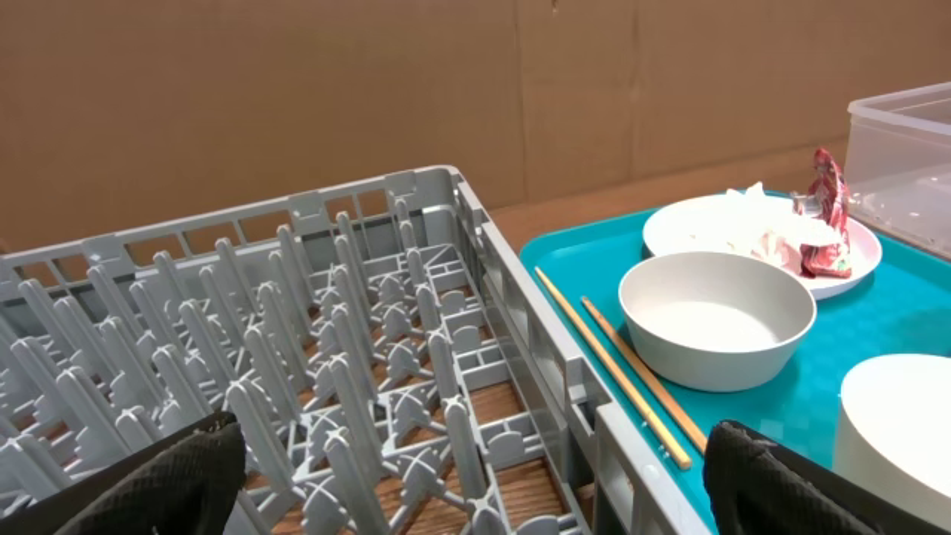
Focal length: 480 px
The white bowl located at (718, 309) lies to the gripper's right.
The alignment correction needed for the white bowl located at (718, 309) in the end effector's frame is 18.3 cm to the right and 11.7 cm down.
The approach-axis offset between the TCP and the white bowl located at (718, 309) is 24.5 cm.
